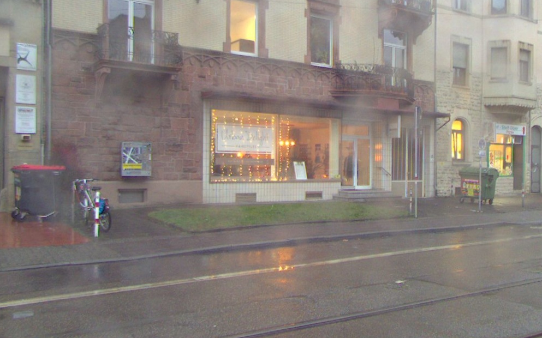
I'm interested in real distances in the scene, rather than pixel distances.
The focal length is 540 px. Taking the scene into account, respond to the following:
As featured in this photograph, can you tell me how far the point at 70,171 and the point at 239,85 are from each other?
7494 mm

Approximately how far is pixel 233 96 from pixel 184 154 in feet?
8.74

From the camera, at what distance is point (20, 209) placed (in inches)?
513

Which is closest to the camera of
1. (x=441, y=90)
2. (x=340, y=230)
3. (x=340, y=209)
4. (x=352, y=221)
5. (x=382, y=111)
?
(x=340, y=230)

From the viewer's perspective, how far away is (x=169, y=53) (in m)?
17.6

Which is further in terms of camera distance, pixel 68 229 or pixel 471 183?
pixel 471 183

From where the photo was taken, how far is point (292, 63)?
66.5 feet

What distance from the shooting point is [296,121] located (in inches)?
945

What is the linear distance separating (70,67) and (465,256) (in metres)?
12.5

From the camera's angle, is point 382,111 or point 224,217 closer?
point 224,217

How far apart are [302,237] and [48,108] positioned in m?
8.73

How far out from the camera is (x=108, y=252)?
11.3 metres

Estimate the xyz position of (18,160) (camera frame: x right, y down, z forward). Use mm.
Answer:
(-6934, -221, 15162)

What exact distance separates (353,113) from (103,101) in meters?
9.95

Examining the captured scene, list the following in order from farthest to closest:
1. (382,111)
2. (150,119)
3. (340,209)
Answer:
(382,111)
(150,119)
(340,209)

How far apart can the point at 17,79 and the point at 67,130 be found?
1902 millimetres

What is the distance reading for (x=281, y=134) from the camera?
87.3 feet

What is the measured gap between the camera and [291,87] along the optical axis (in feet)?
66.5

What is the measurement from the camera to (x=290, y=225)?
41.3 feet

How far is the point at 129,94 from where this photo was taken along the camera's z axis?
17.0 metres

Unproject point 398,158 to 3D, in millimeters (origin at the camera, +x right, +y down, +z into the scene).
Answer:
(5657, -442, 23545)

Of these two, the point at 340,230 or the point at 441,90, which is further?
the point at 441,90

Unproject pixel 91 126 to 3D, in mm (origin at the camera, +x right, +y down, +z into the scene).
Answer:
(-5389, -1233, 16432)
